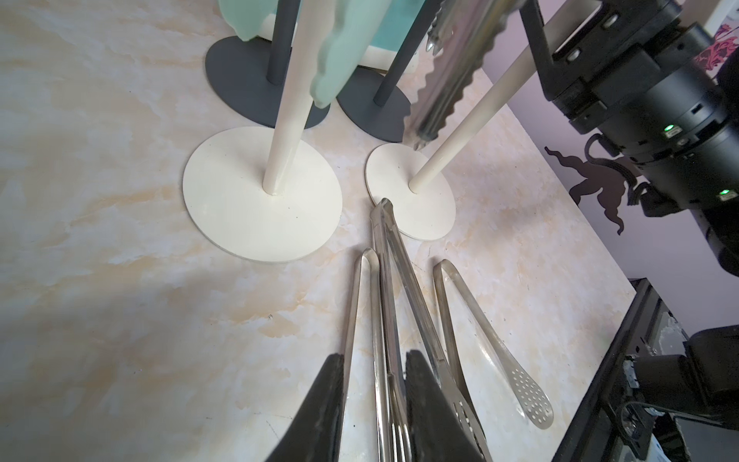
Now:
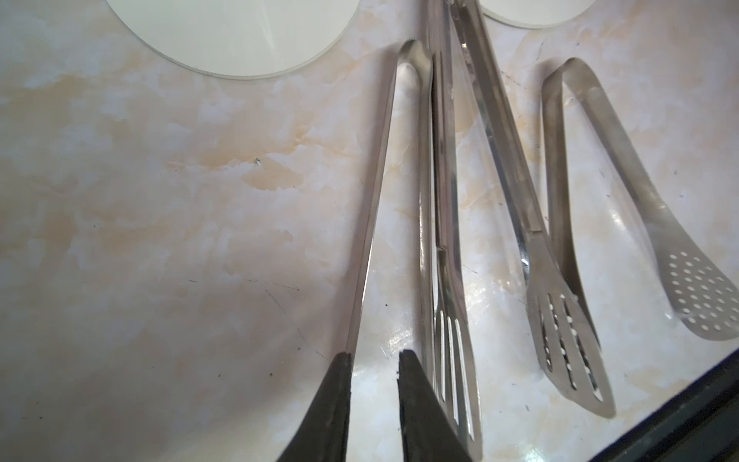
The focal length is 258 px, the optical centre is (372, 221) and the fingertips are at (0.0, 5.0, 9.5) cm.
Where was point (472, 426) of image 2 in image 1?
out of view
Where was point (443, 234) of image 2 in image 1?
[391, 364]
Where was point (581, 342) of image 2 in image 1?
[476, 436]
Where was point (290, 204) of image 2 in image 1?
[290, 347]
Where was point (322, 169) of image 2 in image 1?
[313, 322]
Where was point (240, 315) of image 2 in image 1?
[243, 447]
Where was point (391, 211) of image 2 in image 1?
[356, 350]
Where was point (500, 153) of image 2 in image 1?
[417, 311]
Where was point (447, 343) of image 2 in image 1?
[399, 448]
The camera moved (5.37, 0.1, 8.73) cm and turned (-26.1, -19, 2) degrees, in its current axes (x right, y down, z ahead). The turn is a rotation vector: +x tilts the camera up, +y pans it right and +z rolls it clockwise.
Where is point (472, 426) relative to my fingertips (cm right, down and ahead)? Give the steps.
Same point in image 1: out of view, so can't triangulate
Depth ≈ 14.0 cm
Right of the camera ≈ 5.4 cm
Down from the camera ≈ 10.4 cm
From the fingertips = (right, down, depth) - fingertips = (5.4, 10.4, 14.0) - (0.0, 5.0, 9.5) = (5.4, 5.4, 4.5) cm
Would closing now pinch that exact spot? no
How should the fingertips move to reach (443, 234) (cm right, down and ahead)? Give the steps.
Same point in image 1: (391, 364)
Lens distortion: small
With the camera's turn undone = (391, 364) rotated by (26.1, 19, -2) degrees = (478, 237)
Parallax in x = 478 - 443 = 35 px
Pixels from centre = 478 - 372 = 106 px
Depth = (focal length * move right - pixels from centre * move ahead) / parallax = (258 * 5.37 - 106 * 8.73) / 35 = (1385.46 - 925.38) / 35 = 460.08 / 35 = 13.1 cm
Right of the camera = (x - centre x) * depth / focal length = (443 - 372) * 13.1 / 258 = 3.6 cm
Down from the camera = (y - centre y) * depth / focal length = (234 - 221) * 13.1 / 258 = 0.7 cm
From the fingertips = (right, down, depth) - fingertips = (3.6, 0.7, 13.1) - (0.0, 5.0, 9.5) = (3.6, -4.3, 3.6) cm
Would closing now pinch that exact spot? no
